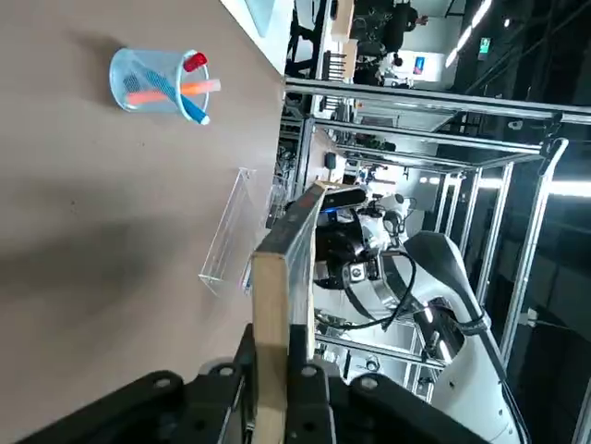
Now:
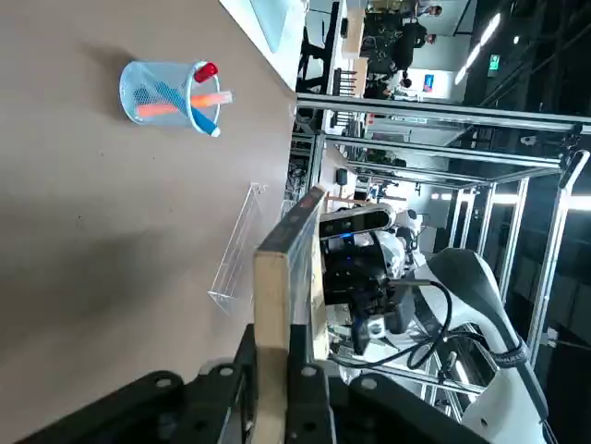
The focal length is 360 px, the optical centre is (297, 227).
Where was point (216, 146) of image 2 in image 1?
[205, 133]
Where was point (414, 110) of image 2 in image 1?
[402, 96]
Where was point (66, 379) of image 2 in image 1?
[64, 359]
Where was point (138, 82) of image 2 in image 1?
[127, 70]
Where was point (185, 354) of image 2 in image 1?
[176, 335]
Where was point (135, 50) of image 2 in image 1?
[124, 37]
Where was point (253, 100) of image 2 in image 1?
[242, 85]
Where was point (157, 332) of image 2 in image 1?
[149, 314]
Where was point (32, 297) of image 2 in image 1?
[29, 281]
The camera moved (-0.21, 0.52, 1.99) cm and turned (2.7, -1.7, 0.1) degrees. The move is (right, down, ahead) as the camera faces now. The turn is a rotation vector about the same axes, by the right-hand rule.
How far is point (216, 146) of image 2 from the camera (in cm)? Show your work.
Same point in image 1: (205, 133)
Lens distortion: small
Without the rotation = (205, 133) rotated by (-2.7, 1.7, -0.1) degrees = (217, 152)
Disparity in y = 152 - 146 = 6 px, too small to triangulate
Depth ≈ 73.1 cm
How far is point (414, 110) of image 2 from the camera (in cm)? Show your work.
Same point in image 1: (402, 96)
Lens distortion: small
Without the rotation = (402, 96) rotated by (-2.7, 1.7, -0.1) degrees = (412, 114)
Disparity in y = 114 - 110 = 4 px, too small to triangulate
Depth ≈ 110.9 cm
